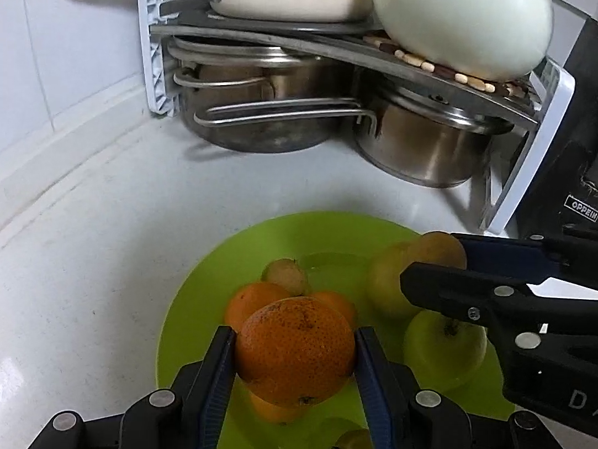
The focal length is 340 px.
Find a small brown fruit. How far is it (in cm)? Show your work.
Pixel: (285, 274)
Edges: (266, 265), (309, 286)
Span in pixels = √((309 − 266)² + (286 − 265)²) = 48 px
Physical span ≈ 2.9 cm
Depth = focal length × physical span / span in pixels = 340 × 2.9 / 48 = 20.5 cm
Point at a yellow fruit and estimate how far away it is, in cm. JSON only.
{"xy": [387, 282], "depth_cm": 19.0}
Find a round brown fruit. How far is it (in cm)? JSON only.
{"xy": [443, 249], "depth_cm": 13.4}
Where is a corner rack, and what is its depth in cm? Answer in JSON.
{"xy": [354, 45], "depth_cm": 23.5}
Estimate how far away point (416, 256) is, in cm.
14.2
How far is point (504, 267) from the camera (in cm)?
12.9
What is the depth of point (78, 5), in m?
0.216
